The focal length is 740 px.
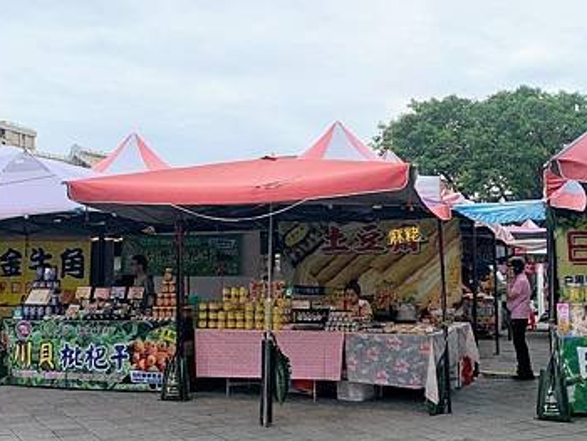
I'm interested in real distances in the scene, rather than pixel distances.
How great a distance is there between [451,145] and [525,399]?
58.0 ft

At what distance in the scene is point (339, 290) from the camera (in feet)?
31.5

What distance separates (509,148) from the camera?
23824 millimetres

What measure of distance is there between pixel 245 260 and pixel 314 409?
15.0ft

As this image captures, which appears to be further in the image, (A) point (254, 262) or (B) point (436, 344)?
(A) point (254, 262)

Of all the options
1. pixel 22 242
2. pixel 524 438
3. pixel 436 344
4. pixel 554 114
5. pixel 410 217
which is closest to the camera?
pixel 524 438

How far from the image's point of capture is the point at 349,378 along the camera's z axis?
7543mm

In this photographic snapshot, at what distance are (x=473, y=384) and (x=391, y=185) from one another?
13.5ft

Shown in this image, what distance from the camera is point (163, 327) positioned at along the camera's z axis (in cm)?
819

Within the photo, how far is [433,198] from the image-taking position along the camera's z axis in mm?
7549

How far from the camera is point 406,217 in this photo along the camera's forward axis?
9902mm

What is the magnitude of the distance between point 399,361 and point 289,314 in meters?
1.37

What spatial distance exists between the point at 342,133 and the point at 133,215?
2.81 metres

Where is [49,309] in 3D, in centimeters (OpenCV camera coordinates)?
(-297, 108, 888)

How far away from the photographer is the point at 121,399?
25.5ft

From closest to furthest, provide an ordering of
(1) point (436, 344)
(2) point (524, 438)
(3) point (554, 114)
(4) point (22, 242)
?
(2) point (524, 438) → (1) point (436, 344) → (4) point (22, 242) → (3) point (554, 114)

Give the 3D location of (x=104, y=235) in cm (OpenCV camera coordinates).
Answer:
(-306, 25, 1186)

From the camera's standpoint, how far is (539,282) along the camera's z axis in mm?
19635

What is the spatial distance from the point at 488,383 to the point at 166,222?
179 inches

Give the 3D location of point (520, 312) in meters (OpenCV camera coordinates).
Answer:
(3.09, 1.26, 10.13)

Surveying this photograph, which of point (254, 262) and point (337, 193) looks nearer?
point (337, 193)

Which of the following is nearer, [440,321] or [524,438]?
[524,438]

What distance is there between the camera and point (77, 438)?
19.3 ft
